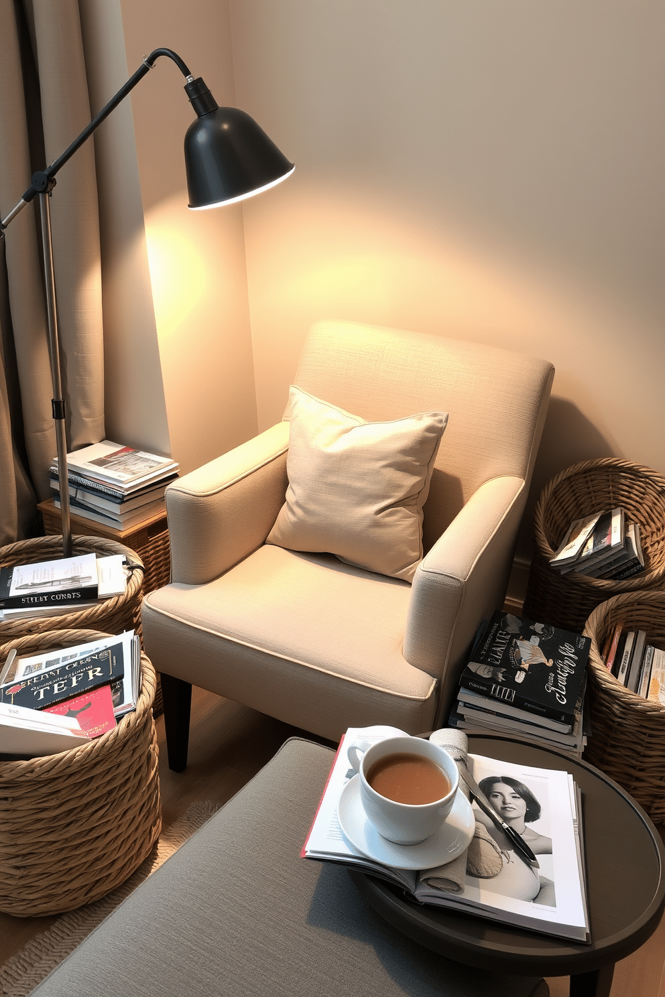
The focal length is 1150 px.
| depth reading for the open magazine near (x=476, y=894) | 1.4 meters |
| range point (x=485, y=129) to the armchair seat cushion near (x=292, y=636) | 1.2 meters |
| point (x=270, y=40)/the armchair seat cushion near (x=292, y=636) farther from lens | Point (x=270, y=40) |
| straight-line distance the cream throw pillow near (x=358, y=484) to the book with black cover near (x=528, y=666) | 0.5 meters |
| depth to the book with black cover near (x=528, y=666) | 2.1 meters |
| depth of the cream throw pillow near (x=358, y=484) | 2.3 meters |
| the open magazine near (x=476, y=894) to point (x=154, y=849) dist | 0.9 meters |
